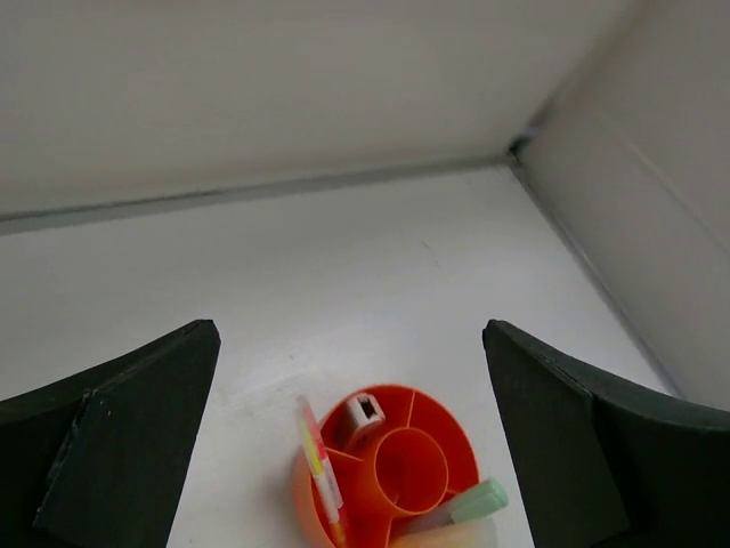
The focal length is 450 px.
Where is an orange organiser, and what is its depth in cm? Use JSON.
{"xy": [416, 462], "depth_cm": 37.2}
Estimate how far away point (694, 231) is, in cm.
66.3
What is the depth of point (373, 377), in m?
0.50
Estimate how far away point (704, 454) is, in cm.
5.3
